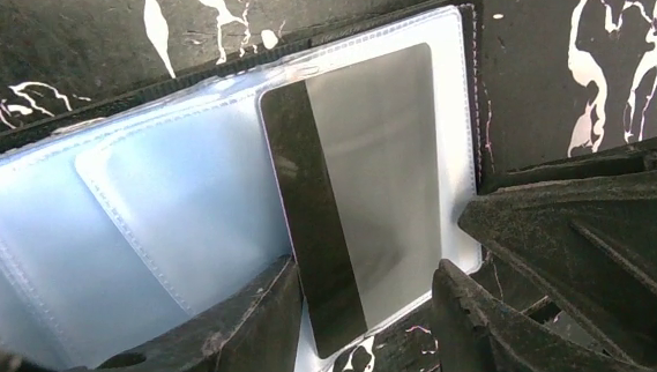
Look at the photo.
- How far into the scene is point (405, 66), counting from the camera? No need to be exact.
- Depth: 6 inches.
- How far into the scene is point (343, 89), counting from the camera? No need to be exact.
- Depth: 5 inches.
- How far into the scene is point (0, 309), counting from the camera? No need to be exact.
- Depth: 4 inches.
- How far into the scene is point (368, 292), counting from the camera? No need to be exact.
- Depth: 6 inches.
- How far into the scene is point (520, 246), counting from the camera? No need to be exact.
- Depth: 6 inches.
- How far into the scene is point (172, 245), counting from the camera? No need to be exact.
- Depth: 5 inches.
